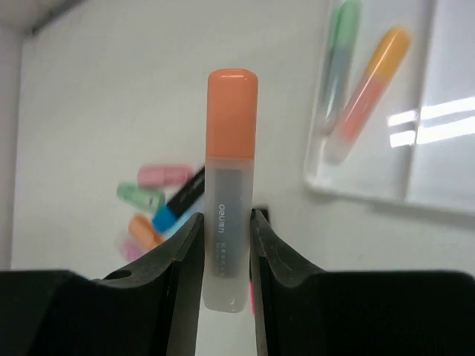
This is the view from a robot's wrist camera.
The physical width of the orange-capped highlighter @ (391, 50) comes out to 2 cm.
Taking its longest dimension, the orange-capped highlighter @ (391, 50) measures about 13 cm.
